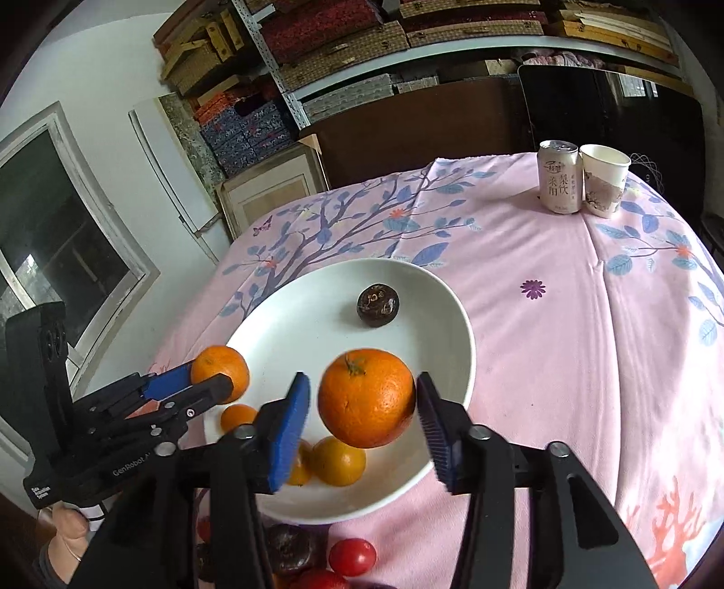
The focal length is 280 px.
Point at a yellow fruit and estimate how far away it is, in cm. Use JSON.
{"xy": [338, 463], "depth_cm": 15.4}
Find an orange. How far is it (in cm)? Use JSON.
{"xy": [365, 399], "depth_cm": 10.6}
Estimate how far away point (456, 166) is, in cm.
47.3
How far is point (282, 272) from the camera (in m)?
0.42
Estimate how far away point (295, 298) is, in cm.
31.5
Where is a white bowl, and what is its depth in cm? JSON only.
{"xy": [307, 324], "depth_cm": 30.3}
